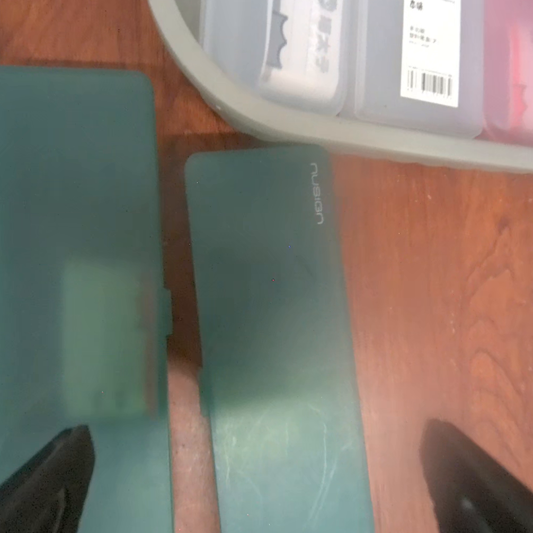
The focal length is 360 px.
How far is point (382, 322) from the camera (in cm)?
19.4
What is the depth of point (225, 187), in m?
0.156
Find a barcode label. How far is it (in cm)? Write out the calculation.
Pixel: (428, 83)
Edges: (406, 79), (452, 87)
Size in the image = sqrt((452 - 406)^2 + (87 - 79)^2) = 47 px
Actual size ≈ 2.4 cm
Distance from the camera = focal length * actual size / size in the image = 360 * 2.4 / 47 = 18.4 cm
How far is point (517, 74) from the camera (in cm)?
19.3
